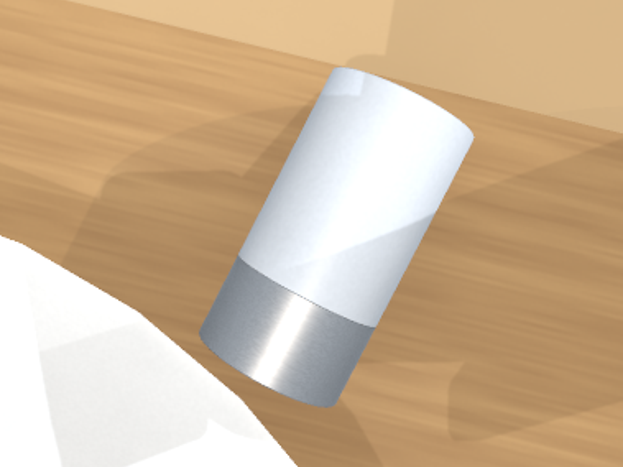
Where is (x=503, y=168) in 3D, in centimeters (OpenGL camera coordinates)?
(3.5, 1.2, -13.5)

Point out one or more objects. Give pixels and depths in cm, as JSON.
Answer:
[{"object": "battery", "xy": [336, 235], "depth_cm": 10.9}]

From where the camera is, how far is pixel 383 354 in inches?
5.36

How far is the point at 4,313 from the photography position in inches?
4.50

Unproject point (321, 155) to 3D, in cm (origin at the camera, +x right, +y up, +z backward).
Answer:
(0.1, 1.2, -11.1)

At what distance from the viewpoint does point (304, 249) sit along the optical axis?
0.109 metres

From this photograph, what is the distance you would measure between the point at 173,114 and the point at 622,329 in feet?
0.303

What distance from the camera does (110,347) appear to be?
0.113 metres

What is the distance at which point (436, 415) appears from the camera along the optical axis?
0.137m

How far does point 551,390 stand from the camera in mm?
137

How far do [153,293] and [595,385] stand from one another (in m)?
0.084

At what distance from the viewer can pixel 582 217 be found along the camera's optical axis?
13.6cm

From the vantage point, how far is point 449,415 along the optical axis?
137mm
